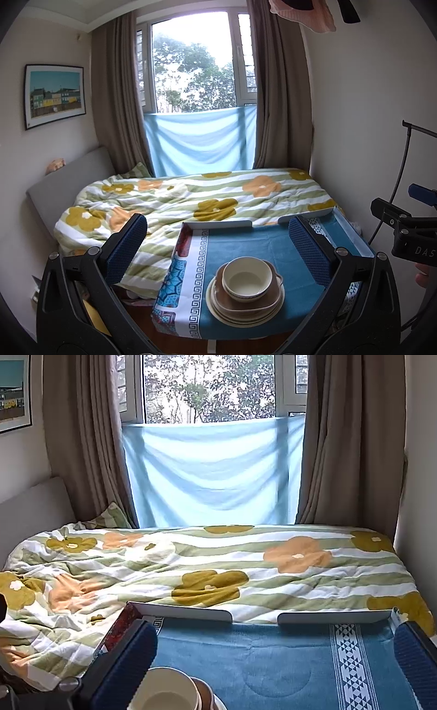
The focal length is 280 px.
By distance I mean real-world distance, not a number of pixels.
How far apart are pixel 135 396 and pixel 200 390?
438 millimetres

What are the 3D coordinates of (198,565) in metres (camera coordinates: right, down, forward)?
(-0.092, 0.142, 1.263)

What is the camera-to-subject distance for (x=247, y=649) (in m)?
0.561

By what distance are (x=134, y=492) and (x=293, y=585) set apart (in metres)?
1.338

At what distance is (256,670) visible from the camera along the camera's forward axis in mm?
507

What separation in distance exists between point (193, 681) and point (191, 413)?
5.329 feet

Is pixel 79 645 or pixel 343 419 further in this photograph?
pixel 343 419

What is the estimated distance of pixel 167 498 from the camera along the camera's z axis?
1883mm

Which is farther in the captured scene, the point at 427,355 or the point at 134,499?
the point at 134,499

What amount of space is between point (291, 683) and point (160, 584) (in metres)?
0.766

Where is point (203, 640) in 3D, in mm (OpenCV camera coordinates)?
(-40, 239, 602)

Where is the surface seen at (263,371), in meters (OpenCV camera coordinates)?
(0.231, -0.974, 1.510)

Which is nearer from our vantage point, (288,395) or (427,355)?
(427,355)

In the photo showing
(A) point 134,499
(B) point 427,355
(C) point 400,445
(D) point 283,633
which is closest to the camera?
(D) point 283,633

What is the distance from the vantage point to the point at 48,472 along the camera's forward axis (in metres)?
1.697

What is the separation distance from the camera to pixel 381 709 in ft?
1.177

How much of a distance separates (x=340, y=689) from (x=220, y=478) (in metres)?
1.490

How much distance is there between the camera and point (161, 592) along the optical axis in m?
1.093

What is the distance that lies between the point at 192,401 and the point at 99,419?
61.4cm

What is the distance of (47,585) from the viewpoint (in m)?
1.101

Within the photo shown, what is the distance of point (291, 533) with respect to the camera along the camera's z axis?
1362mm

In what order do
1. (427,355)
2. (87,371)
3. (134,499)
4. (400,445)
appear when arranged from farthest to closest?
(134,499)
(87,371)
(400,445)
(427,355)

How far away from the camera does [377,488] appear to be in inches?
53.17
